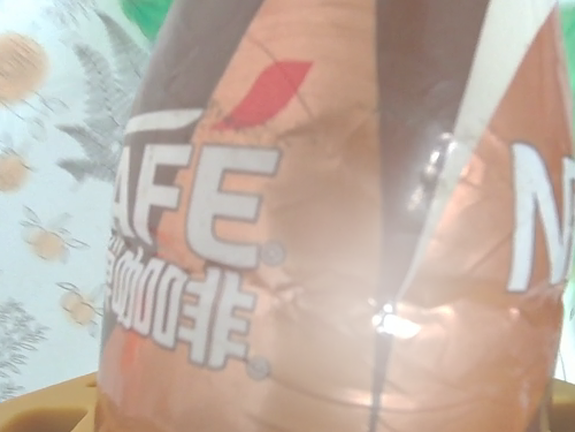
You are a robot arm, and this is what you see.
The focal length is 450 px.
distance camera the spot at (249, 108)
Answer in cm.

5.6

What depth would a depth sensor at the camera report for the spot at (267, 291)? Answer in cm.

5.3

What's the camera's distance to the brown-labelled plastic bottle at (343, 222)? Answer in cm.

5.2

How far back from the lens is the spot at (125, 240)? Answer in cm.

6.4

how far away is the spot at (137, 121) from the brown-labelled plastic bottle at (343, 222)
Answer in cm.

3.5

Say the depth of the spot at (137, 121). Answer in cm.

6.7

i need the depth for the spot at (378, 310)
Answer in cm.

5.2

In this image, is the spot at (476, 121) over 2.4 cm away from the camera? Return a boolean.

True

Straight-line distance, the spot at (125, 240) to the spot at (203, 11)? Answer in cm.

3.4

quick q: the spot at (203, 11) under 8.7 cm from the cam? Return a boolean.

True

